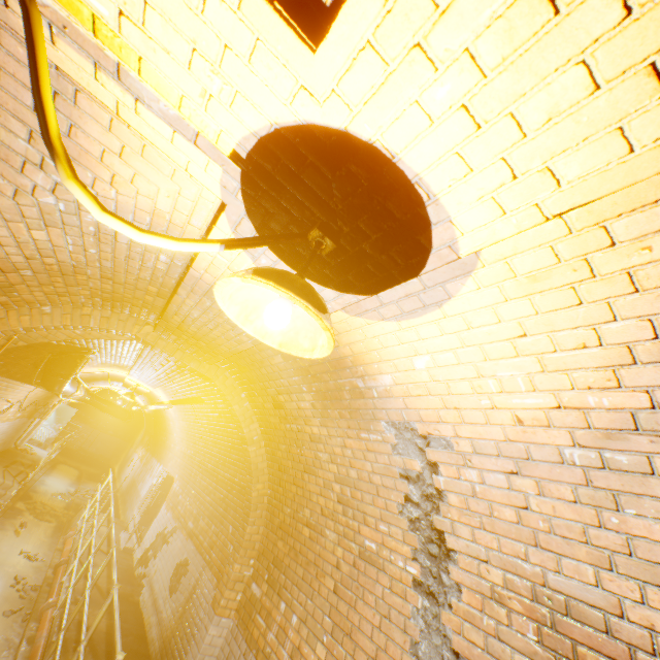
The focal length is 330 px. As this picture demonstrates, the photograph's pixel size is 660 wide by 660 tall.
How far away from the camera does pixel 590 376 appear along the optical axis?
1.33m

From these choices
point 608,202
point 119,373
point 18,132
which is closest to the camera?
point 608,202

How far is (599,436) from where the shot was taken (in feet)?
4.57

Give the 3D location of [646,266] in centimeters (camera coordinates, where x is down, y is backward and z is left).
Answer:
(-20, -104, -100)

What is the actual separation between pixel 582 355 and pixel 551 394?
0.81 ft

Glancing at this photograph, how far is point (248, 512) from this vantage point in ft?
14.5

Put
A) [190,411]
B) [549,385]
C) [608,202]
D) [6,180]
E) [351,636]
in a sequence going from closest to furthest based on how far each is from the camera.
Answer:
[608,202] → [549,385] → [6,180] → [351,636] → [190,411]

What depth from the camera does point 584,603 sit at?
60.5 inches

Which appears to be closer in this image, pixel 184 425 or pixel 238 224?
pixel 238 224

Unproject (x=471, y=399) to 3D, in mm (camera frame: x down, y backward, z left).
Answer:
(382, -1811, -778)

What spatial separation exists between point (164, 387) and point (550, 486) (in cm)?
934

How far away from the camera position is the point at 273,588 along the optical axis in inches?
146

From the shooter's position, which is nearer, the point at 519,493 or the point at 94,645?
the point at 519,493

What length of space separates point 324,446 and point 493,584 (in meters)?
1.75

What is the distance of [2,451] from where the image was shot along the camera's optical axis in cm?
1216

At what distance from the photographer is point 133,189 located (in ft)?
5.73

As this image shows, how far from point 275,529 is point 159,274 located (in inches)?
132

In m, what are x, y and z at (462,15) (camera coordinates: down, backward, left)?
(-0.69, -0.72, -0.29)

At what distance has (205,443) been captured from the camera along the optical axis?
7.51m

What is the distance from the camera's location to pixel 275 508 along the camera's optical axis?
4.26m

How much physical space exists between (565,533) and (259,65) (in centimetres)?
230

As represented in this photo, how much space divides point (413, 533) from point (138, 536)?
31.9 ft

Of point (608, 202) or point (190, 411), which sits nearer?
point (608, 202)
